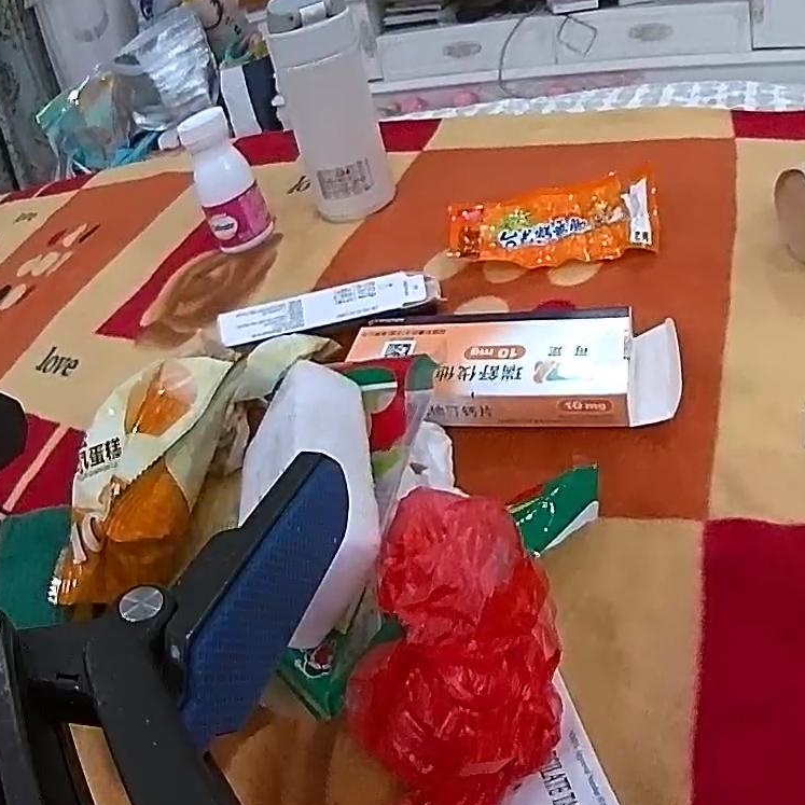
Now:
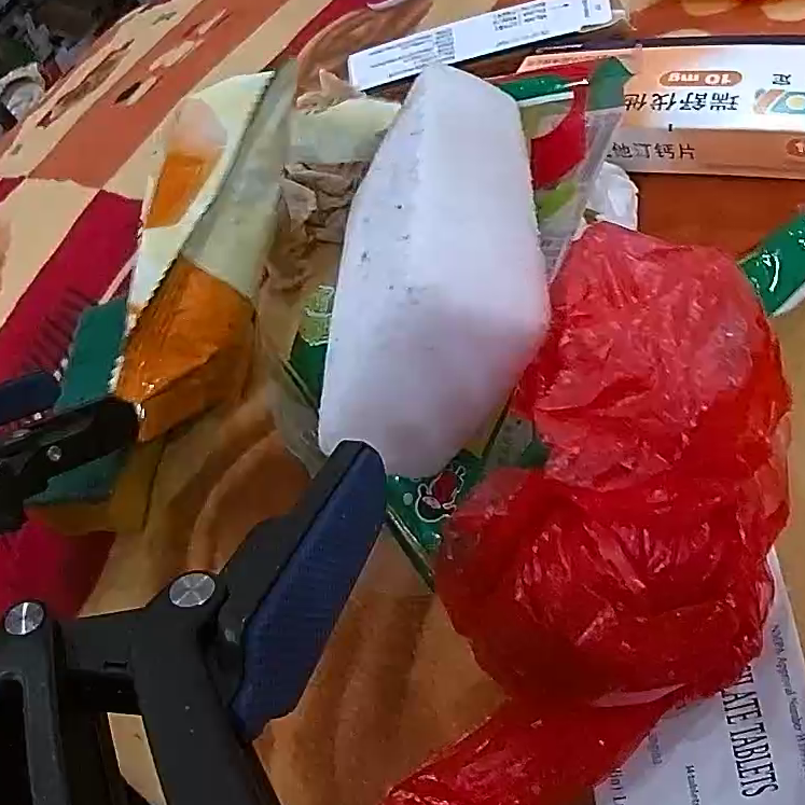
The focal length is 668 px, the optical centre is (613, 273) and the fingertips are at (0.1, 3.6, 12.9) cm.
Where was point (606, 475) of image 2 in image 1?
[441, 637]
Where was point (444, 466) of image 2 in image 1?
[321, 640]
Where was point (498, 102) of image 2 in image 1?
[345, 391]
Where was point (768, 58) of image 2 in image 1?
[546, 333]
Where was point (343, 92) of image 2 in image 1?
[216, 346]
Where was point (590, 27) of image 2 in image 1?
[409, 304]
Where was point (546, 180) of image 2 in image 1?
[381, 445]
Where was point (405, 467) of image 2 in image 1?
[296, 640]
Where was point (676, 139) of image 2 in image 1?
[477, 403]
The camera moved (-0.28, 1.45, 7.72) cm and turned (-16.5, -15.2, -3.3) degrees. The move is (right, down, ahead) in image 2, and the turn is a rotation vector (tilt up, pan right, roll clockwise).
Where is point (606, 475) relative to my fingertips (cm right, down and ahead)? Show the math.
In image 1: (441, 637)
Lens distortion: too large to triangulate
Depth by eye ≈ 8.9 cm
Right of the camera = (x - centre x) * depth / focal length = (606 - 613) * 8.9 / 668 = -0.1 cm
Down from the camera = (y - centre y) * depth / focal length = (475 - 273) * 8.9 / 668 = 2.7 cm
From the fingertips = (right, down, depth) - fingertips = (-0.1, 2.7, 8.9) - (0.1, 3.6, 12.9) = (-0.2, -0.9, -4.0) cm
Between the fingers? no
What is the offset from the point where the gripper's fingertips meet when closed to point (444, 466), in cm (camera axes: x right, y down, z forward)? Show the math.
In image 1: (321, 640)
Lens distortion: too large to triangulate
Depth by eye ≈ 12.5 cm
Right of the camera ≈ -3.3 cm
Down from the camera ≈ 3.8 cm
From the fingertips = (right, down, depth) - fingertips = (-3.3, 3.8, 12.5) - (0.1, 3.6, 12.9) = (-3.4, 0.2, -0.4) cm
Between the fingers? maybe
